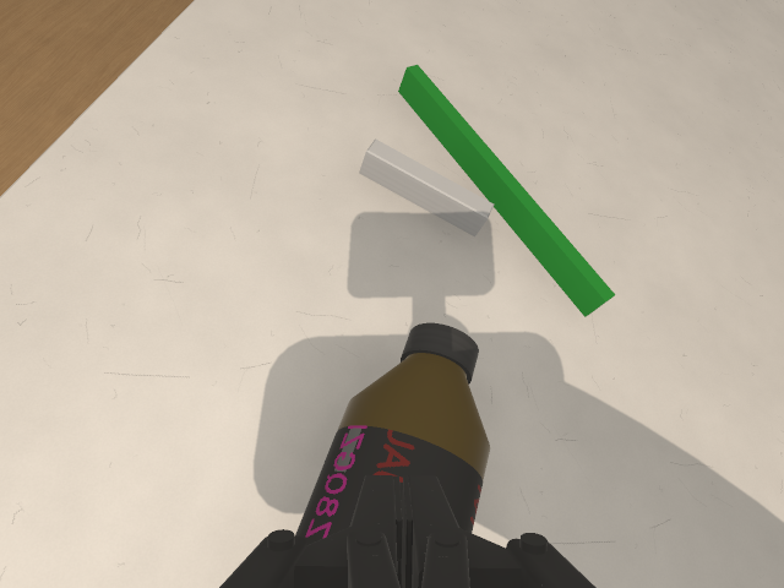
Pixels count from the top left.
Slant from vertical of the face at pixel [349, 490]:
47°
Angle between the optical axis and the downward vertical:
33°
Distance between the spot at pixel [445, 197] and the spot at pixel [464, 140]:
4.8 cm
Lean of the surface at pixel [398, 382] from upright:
41°
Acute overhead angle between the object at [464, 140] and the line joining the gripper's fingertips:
54°
